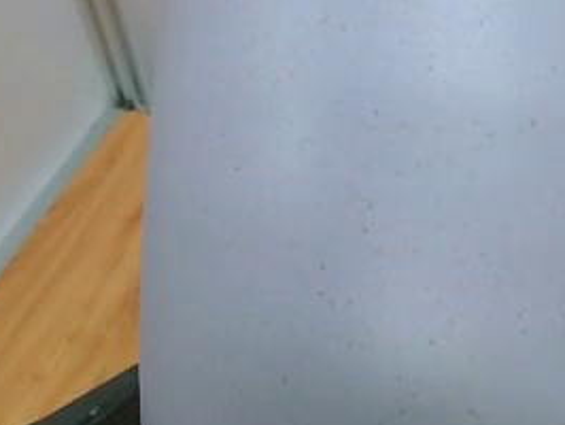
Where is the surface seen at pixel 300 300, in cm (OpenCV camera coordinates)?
(0.2, 0.9, 8.4)

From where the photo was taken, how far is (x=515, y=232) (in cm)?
8.2

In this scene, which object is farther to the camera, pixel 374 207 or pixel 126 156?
pixel 126 156

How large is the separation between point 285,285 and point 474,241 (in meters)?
0.020

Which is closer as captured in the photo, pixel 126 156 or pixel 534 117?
pixel 534 117

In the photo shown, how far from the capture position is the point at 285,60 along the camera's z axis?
0.091m

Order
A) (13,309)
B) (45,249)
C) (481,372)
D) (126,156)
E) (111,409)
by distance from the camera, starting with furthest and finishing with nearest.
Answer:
(126,156) → (45,249) → (13,309) → (111,409) → (481,372)

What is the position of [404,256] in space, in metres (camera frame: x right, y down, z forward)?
(0.012, 0.004, 0.082)

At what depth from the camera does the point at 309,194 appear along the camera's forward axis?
0.280 ft

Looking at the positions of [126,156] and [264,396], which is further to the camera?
[126,156]

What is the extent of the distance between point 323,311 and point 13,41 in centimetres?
78.6

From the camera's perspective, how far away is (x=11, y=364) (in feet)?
2.298

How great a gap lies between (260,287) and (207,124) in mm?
21

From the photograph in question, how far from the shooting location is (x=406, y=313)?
8.0cm

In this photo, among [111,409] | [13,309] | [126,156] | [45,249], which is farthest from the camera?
[126,156]

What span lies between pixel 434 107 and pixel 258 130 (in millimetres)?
19

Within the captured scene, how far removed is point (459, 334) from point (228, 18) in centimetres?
4.5

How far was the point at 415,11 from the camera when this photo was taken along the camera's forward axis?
0.288 ft

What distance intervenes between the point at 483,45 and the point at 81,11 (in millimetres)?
867

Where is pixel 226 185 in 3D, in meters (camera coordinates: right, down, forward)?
(-0.006, -0.003, 0.091)

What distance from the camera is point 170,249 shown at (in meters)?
0.095

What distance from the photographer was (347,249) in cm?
8.3

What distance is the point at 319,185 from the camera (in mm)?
85
